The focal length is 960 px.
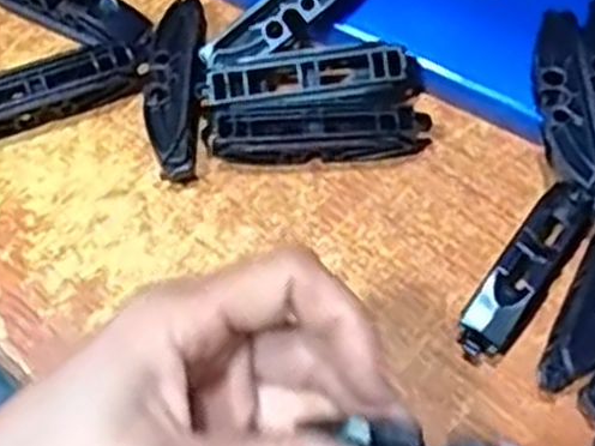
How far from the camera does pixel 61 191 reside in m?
0.36

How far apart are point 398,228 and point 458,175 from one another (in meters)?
0.03

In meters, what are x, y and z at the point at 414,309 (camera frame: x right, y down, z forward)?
(0.041, 0.030, 0.339)

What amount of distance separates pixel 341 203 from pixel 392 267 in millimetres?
32

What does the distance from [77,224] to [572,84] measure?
0.19 m

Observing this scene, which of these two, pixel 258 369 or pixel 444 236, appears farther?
pixel 444 236

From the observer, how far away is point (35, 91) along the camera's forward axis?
0.36 metres

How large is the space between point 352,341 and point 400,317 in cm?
10.1

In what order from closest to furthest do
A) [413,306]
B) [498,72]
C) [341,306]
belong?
1. [341,306]
2. [413,306]
3. [498,72]

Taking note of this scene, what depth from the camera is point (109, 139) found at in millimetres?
368

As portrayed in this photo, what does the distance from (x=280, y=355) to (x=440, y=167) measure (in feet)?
0.44

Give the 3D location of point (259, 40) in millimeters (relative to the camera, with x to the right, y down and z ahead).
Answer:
(-14, -70, 362)

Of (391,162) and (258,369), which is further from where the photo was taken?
(391,162)

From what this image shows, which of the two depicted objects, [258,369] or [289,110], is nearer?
[258,369]

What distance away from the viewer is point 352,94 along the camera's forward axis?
0.36 metres

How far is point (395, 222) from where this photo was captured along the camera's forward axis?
354mm

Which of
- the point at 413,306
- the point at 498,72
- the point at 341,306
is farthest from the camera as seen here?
the point at 498,72

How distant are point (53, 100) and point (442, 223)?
0.503 feet

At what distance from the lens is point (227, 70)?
0.36 m

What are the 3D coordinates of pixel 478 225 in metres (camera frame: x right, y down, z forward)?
(0.066, 0.001, 0.354)

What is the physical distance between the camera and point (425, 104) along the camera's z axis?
1.237 ft

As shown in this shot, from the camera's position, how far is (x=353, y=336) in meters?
0.24

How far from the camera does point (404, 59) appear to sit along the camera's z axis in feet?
1.17
